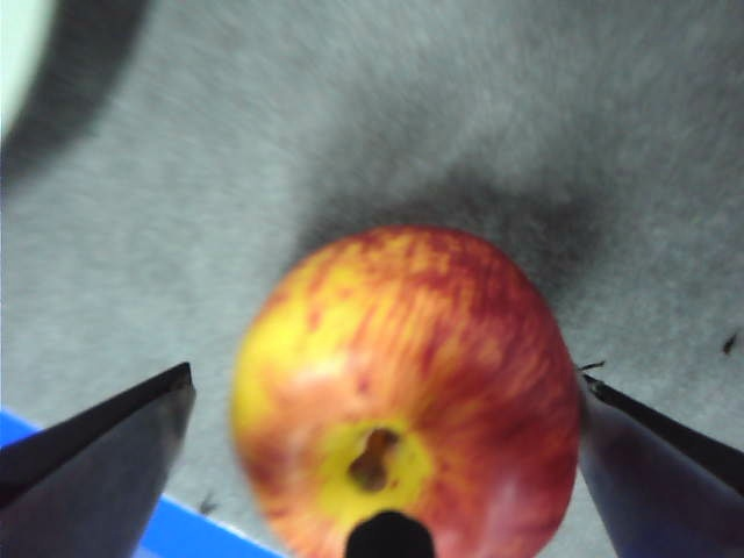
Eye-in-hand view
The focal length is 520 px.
the move, not forward, that aims the claw at the apple near (431, 315)? Tell me briefly. 0.9 centimetres right and 3.2 centimetres up, roughly.
